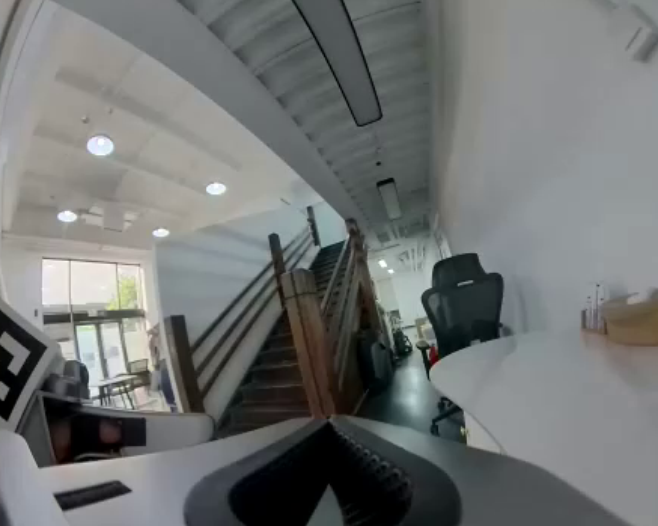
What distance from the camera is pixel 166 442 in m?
0.110

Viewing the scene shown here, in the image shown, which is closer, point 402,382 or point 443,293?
point 443,293

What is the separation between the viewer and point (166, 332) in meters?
1.737

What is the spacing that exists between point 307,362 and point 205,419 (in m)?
1.139

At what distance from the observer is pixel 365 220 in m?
4.021

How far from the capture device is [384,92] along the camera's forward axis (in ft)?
5.492

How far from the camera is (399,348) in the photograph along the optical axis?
3.763m

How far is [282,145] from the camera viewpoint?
1839mm

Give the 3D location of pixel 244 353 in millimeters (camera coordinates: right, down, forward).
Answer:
(-1002, 1033, 2441)

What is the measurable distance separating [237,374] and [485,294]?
2442 millimetres

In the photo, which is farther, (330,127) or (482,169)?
(330,127)

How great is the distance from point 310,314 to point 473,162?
4.746ft

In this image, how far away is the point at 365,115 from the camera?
57.44 inches

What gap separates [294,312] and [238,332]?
160.6 cm

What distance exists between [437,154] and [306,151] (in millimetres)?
1342

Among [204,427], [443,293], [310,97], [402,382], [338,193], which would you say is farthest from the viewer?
[338,193]

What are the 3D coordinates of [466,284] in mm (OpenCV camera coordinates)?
(790, 101, 1189)

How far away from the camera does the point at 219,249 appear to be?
275.7 cm

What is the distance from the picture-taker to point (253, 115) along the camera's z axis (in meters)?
1.475

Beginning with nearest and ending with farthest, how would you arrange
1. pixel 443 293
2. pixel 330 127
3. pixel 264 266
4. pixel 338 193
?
pixel 443 293
pixel 330 127
pixel 338 193
pixel 264 266

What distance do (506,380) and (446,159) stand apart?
2.131 meters

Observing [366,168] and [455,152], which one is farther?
[366,168]

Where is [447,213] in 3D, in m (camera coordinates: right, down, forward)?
(1.414, -0.632, 2.566)
